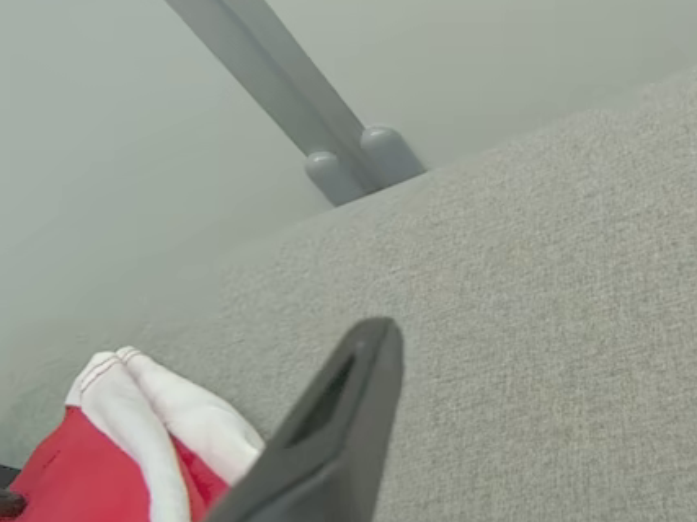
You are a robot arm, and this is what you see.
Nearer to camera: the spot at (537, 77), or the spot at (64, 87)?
The spot at (537, 77).

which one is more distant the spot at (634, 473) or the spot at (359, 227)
The spot at (359, 227).

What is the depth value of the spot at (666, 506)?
~0.218 m.

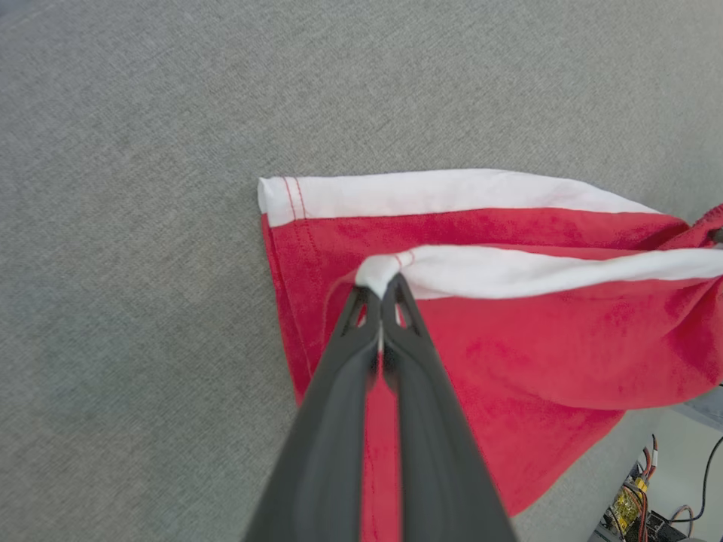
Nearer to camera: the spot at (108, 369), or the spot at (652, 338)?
The spot at (108, 369).

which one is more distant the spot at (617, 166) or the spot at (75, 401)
The spot at (617, 166).

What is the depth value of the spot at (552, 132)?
~0.252 m.

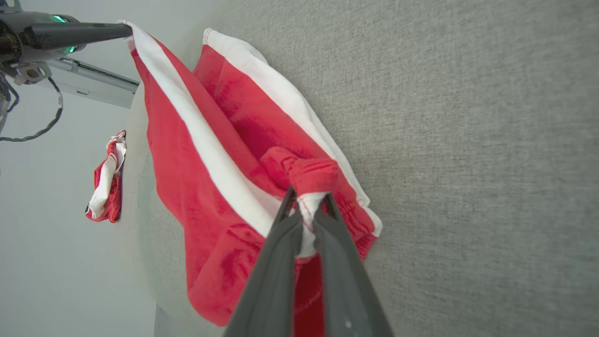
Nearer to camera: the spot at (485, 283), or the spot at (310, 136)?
The spot at (485, 283).

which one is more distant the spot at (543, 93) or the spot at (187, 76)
The spot at (187, 76).

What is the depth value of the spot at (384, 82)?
~0.139 m.

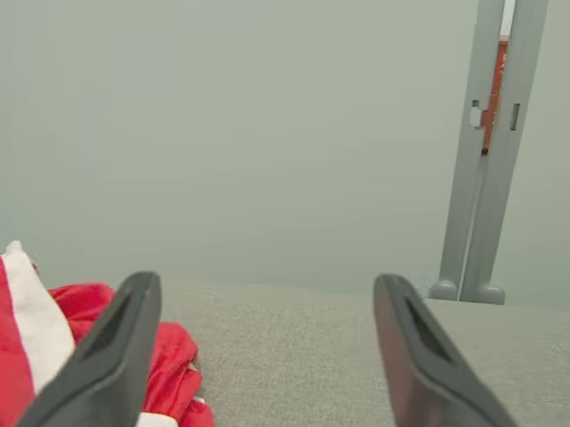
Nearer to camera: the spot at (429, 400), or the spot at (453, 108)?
The spot at (429, 400).

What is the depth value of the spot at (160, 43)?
~0.745 m.

